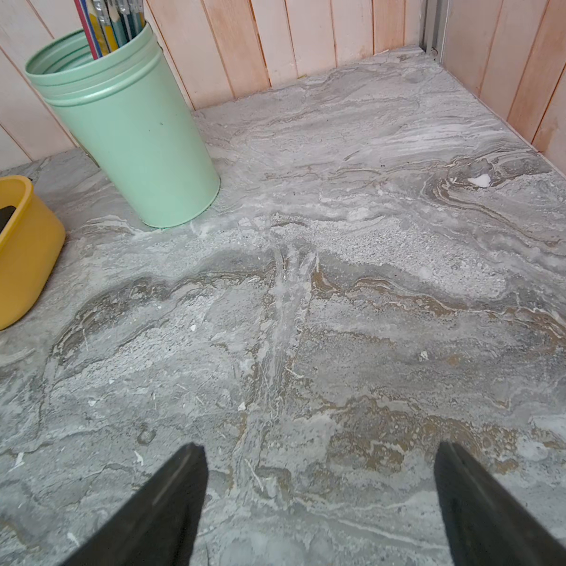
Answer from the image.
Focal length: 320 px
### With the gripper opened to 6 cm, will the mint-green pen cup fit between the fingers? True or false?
false

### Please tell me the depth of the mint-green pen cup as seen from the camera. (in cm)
26.9

